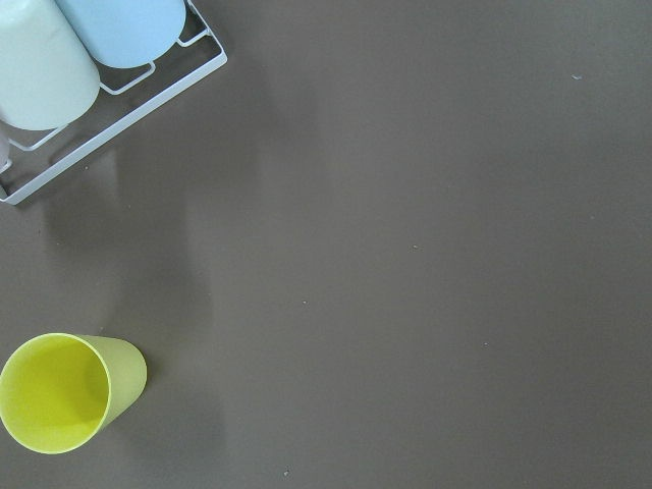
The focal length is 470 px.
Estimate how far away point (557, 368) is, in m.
0.374
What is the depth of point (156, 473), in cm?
37.6
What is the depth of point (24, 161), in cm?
41.1
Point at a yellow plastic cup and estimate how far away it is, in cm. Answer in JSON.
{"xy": [66, 384], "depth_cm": 36.0}
